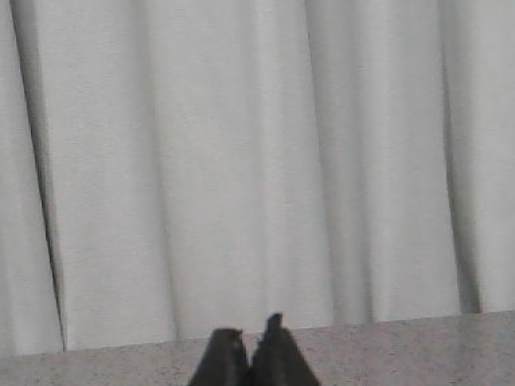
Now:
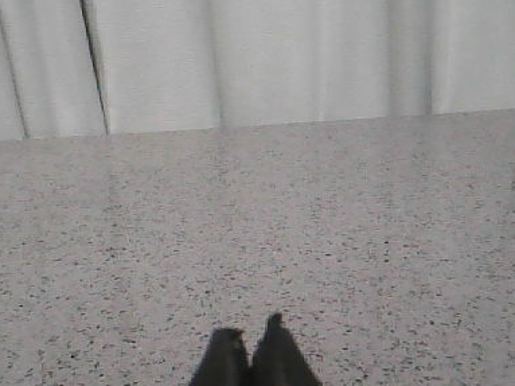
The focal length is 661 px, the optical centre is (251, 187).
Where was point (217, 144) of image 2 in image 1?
[171, 362]
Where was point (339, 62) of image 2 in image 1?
[285, 278]
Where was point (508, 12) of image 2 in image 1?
[433, 231]
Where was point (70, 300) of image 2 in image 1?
out of view
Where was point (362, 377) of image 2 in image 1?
out of view
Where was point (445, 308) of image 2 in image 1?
out of view
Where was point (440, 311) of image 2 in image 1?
out of view
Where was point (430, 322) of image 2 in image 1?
out of view
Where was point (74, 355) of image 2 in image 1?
out of view
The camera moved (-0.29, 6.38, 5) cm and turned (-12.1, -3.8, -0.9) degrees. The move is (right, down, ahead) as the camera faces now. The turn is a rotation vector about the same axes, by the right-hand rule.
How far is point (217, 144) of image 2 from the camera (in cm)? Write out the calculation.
In image 1: (171, 362)
Lens distortion: small
Corrected for the turn = (171, 362) rotated by (12.1, 3.8, 0.9) degrees = (216, 217)
Shift in y = 217 - 144 = 73 px
Pixels from centre = 217 - 187 = 30 px
Depth = (focal length * move down - pixels from centre * move ahead) / shift = (661 * 6.38 - 30 * 5) / 73 = (4217.18 - 150) / 73 = 4067.18 / 73 = 55.7 cm
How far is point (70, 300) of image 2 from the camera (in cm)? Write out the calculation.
In image 1: out of view, so can't triangulate
Depth ≈ 33.3 cm
